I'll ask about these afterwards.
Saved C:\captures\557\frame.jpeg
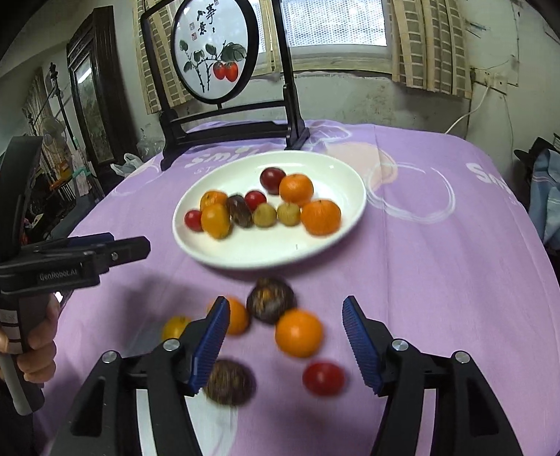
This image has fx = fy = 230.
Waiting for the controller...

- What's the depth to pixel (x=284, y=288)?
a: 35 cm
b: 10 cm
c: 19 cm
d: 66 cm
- c
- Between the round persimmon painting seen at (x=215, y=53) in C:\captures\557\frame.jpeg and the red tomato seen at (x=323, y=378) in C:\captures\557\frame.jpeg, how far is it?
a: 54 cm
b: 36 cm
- a
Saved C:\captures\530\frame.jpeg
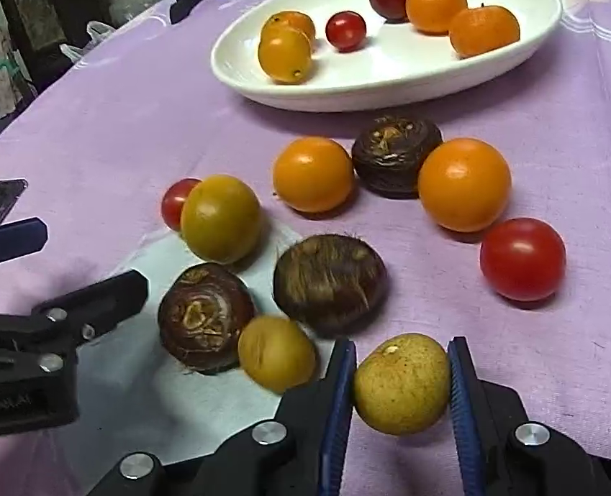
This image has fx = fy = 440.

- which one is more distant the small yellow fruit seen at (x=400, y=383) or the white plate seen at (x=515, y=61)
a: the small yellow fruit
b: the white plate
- b
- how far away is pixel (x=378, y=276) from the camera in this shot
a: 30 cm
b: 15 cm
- b
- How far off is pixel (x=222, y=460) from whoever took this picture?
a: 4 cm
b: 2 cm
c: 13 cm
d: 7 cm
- d
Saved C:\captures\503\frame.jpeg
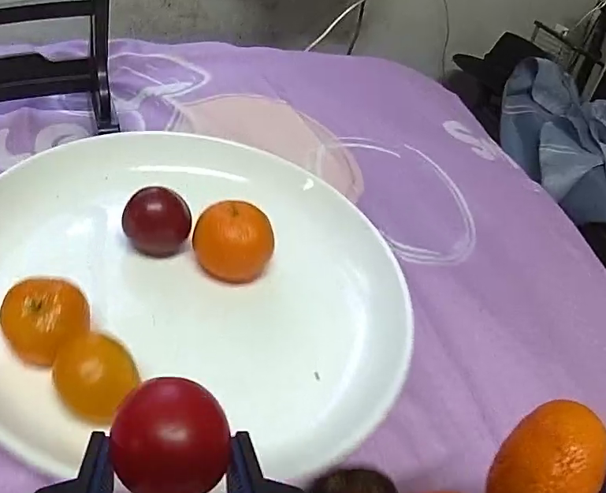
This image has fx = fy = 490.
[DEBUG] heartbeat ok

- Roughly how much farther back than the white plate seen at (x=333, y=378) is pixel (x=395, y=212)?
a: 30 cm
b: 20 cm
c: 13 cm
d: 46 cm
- c
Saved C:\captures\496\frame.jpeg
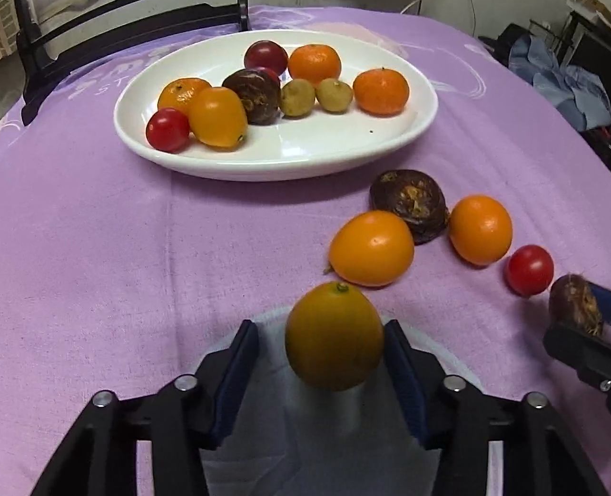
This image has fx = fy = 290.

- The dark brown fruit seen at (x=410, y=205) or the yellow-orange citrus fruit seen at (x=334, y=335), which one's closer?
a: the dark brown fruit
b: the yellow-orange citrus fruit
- b
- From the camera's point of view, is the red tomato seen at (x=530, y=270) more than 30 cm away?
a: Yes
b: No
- b
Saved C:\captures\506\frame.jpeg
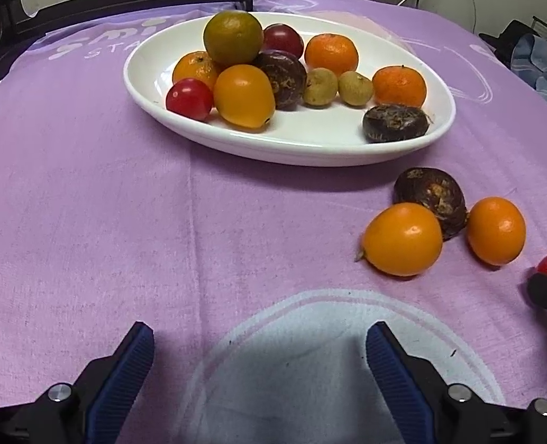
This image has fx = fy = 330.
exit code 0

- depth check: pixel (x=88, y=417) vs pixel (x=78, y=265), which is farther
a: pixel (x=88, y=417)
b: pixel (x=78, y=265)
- b
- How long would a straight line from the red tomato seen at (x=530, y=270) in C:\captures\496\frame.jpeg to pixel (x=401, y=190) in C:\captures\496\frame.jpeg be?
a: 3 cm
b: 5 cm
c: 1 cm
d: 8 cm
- d
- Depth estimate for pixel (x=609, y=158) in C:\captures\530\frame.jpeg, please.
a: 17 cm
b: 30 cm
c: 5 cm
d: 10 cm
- a
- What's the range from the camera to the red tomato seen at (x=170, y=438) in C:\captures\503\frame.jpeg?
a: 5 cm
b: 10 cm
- b
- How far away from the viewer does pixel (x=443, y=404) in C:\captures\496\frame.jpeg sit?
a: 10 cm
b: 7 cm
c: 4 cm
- b
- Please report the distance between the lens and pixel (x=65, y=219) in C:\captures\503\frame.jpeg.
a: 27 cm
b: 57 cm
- a
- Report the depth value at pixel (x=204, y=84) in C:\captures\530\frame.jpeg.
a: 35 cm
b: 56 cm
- a
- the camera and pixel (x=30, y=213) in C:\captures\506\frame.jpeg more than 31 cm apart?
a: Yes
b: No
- b
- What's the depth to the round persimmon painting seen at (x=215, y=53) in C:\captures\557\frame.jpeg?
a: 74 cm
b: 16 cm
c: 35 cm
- c
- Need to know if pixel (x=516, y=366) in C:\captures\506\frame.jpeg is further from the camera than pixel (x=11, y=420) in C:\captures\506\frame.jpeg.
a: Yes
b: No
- a
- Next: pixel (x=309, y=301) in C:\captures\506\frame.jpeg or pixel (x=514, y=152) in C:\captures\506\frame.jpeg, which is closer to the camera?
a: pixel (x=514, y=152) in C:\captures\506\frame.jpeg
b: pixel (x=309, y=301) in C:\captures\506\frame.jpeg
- b
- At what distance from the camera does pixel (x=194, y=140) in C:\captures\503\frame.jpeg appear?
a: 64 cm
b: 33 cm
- b
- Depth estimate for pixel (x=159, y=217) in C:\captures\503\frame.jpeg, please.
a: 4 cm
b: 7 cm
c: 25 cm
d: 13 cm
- c
